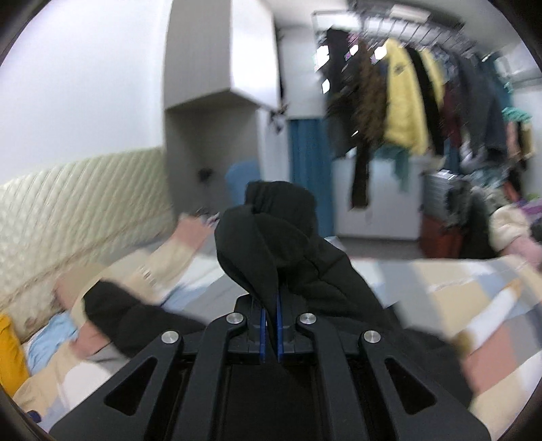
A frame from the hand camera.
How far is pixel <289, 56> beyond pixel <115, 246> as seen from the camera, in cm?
80.1 cm.

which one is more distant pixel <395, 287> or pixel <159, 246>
Pixel <159, 246>.

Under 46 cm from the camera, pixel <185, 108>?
No.

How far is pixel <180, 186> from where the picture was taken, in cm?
118.5 cm.

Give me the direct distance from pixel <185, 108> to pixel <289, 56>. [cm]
126.5 cm.

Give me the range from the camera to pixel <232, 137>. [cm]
127.6 cm.

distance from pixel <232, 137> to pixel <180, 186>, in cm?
46.3 cm.

